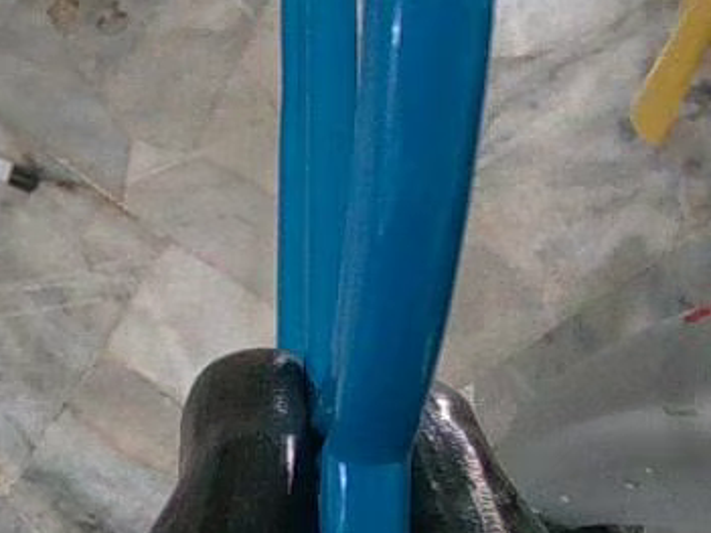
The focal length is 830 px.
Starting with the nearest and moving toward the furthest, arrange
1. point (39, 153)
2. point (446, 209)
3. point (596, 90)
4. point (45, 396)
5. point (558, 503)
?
point (446, 209), point (558, 503), point (45, 396), point (39, 153), point (596, 90)

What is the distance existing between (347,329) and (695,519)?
1.043 feet

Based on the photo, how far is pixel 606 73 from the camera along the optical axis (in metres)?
1.190

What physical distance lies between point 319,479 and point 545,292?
939 mm

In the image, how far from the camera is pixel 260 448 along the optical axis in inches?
2.73

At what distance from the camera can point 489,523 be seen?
6.5 cm

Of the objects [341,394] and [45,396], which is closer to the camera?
[341,394]

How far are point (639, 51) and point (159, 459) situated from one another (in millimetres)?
869

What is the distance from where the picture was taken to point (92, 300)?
866mm

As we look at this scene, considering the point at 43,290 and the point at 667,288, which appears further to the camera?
the point at 667,288

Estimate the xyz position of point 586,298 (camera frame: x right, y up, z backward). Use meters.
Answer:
(0.263, -0.039, -0.989)

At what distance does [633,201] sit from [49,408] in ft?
2.426

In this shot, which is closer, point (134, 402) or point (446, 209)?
point (446, 209)

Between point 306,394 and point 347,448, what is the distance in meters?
0.017

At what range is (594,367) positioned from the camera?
370 millimetres

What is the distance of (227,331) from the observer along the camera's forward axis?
0.878m

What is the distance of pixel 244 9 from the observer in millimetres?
1127

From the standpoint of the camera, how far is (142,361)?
84.2cm

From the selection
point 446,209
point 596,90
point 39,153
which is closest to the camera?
point 446,209

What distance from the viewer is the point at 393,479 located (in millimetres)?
64

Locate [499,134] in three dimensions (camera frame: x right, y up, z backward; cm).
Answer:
(18.0, 16.5, -110.0)

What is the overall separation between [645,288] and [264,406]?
998mm

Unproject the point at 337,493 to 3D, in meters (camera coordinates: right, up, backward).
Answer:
(-0.001, -0.017, -0.063)
